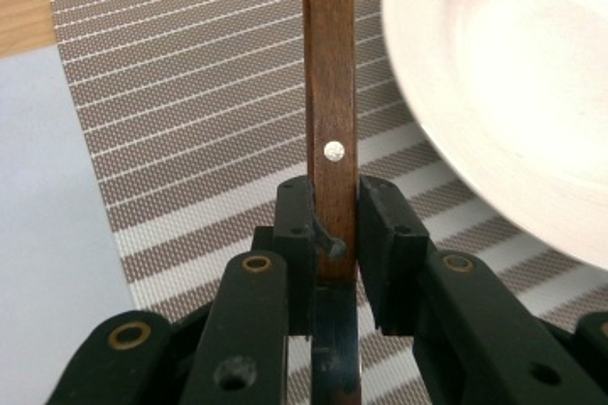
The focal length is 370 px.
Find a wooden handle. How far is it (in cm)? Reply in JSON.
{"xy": [330, 68], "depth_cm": 9.6}
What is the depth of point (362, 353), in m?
0.147
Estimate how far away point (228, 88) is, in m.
0.177
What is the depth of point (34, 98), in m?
0.170
